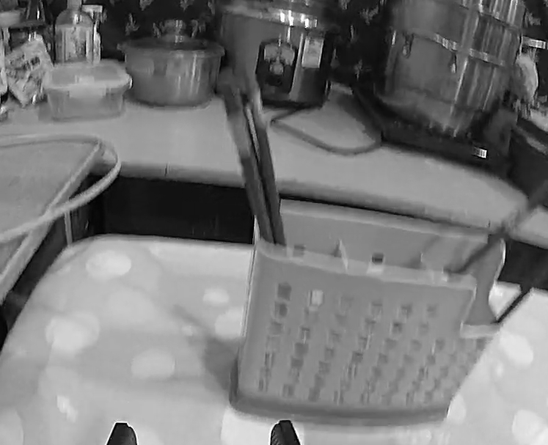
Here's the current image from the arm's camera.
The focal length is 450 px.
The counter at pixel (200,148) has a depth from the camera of 0.641 m.
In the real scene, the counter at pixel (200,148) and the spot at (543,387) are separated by 0.533 m, point to point.
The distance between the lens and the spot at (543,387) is 0.388 m.
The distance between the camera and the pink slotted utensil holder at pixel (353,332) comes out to 0.271 m.
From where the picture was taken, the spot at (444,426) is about 0.330 m away.
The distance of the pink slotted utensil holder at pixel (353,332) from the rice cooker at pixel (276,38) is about 0.658 m.
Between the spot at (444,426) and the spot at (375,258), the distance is 0.156 m.
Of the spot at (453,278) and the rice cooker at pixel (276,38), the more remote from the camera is the rice cooker at pixel (276,38).
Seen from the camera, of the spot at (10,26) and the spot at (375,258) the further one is the spot at (10,26).
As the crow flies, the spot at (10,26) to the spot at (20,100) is 0.174 m.
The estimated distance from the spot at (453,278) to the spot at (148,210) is 0.572 m.
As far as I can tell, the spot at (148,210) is 0.731 m from the camera.
